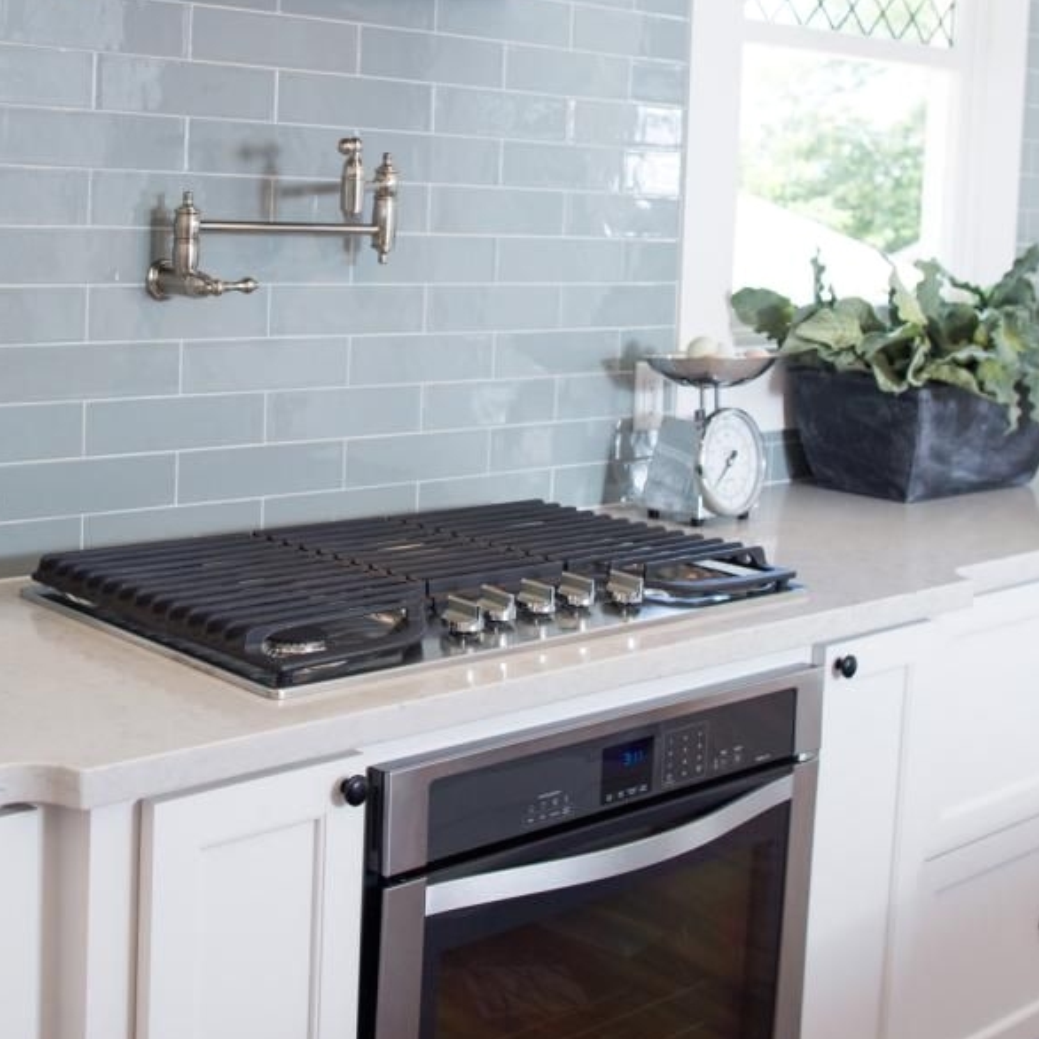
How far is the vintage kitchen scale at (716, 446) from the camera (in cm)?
272.1
